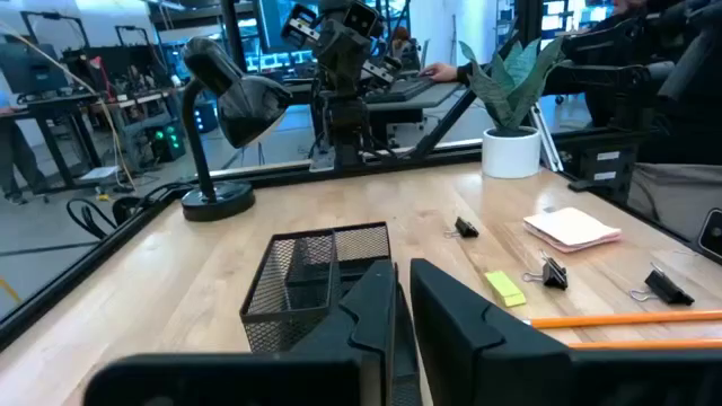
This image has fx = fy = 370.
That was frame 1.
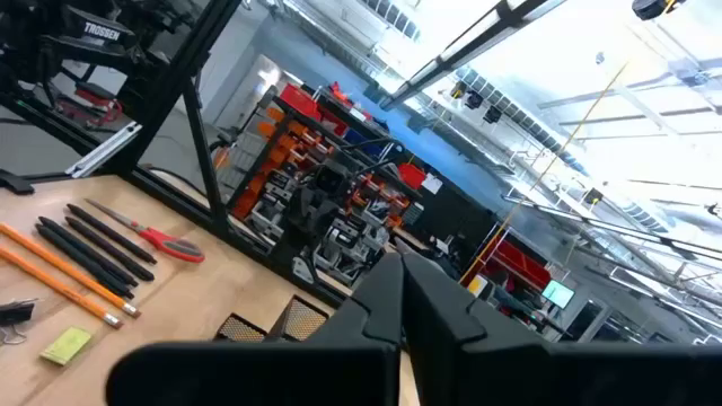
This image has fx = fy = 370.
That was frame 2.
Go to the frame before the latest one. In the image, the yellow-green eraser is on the right.
